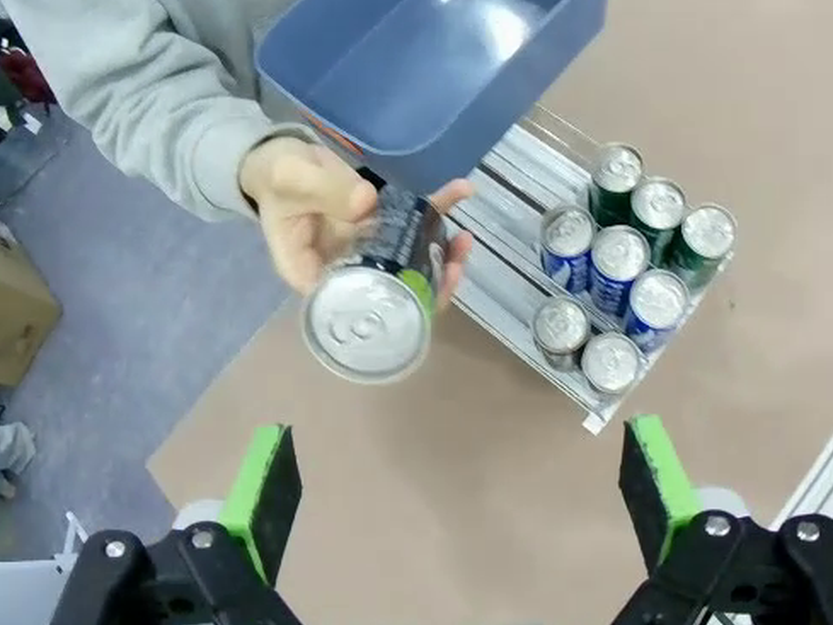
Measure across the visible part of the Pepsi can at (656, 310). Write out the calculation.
True span ≈ 5.1 cm
Endpoints: (633, 287), (674, 328)
Span in pixels = √((674 - 633)² + (328 - 287)²) = 58 px
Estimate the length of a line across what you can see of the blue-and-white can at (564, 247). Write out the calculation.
True span ≈ 4.5 cm
Endpoints: (540, 244), (589, 251)
Span in pixels = √((589 - 540)² + (251 - 244)²) = 49 px
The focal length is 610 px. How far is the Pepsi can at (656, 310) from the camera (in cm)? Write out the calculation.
Depth = focal length × true span / span in pixels = 610 × 5.1 / 58 = 53.6 cm
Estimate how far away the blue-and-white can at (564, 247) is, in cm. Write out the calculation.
Depth = focal length × true span / span in pixels = 610 × 4.5 / 49 = 56.0 cm
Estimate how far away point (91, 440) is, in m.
1.65
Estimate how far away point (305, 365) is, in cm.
70.0
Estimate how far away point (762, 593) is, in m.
0.09
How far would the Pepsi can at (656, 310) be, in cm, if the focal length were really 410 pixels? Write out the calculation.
Depth = focal length × true span / span in pixels = 410 × 5.1 / 58 = 36.1 cm
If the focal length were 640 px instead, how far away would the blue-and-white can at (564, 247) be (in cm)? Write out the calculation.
Depth = focal length × true span / span in pixels = 640 × 4.5 / 49 = 58.8 cm
